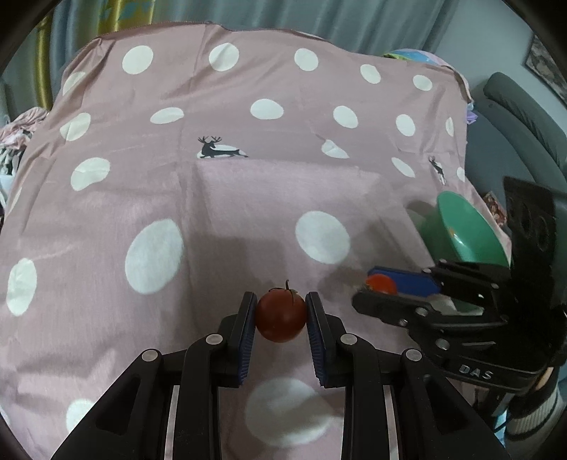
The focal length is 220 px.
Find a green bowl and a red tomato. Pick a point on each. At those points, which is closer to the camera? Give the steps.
Green bowl: pixel (455, 232), depth ≈ 31.2 cm
Red tomato: pixel (280, 310), depth ≈ 10.4 cm
Compare the depths: 10.4 < 31.2
Closer to the camera: red tomato
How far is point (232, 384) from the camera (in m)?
0.07
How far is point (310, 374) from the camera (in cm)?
16.1
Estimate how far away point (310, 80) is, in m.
0.41
